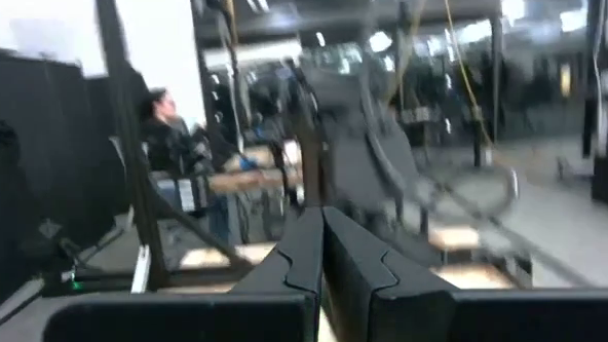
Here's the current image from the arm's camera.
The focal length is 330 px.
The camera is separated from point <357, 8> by 4.37m.
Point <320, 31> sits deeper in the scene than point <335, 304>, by 4.36m.
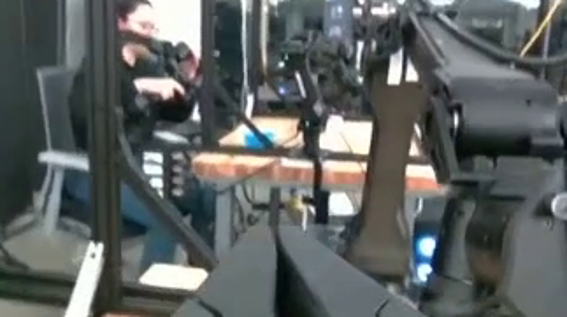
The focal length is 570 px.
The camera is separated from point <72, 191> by 2.17m.
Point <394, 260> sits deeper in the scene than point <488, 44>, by 0.29m.
